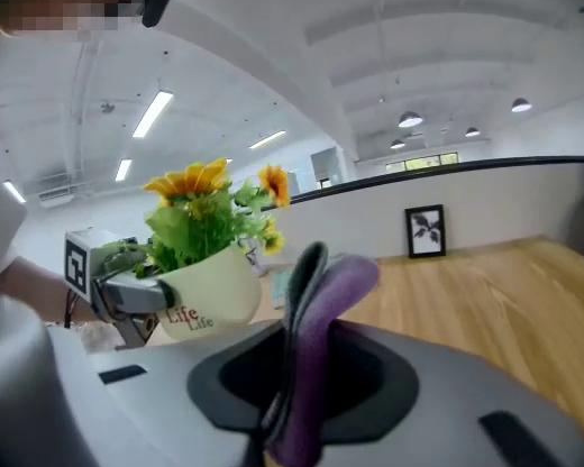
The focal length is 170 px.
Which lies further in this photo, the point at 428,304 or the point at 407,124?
the point at 407,124

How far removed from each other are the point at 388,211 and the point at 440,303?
11.97 inches

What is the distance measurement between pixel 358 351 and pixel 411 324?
0.258 metres

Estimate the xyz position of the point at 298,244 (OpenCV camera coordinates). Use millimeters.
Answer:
(23, 41, 642)

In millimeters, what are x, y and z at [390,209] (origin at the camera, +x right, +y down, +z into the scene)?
(298, -74, 462)

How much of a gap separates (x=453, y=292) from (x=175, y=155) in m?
6.044

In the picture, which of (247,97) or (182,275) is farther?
(247,97)

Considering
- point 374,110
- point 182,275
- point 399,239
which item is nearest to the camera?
point 182,275

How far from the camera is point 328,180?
4751mm

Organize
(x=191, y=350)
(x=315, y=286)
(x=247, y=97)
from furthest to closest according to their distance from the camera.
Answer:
(x=247, y=97)
(x=315, y=286)
(x=191, y=350)

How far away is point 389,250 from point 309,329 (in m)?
0.512

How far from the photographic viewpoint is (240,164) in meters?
5.555

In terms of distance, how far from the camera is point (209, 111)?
10.198 feet

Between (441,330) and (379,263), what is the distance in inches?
11.77

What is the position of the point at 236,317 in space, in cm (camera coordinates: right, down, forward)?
(-5.3, 7.8, 14.7)

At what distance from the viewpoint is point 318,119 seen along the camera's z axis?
2378mm

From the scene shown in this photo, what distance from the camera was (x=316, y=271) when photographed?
10.0 cm

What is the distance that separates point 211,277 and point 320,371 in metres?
0.114

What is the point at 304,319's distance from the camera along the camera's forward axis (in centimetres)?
8.6

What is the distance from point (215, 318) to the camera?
5.48 inches

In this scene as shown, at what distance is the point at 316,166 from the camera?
15.761ft

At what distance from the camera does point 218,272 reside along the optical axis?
14.6cm

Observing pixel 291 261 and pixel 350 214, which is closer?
pixel 350 214
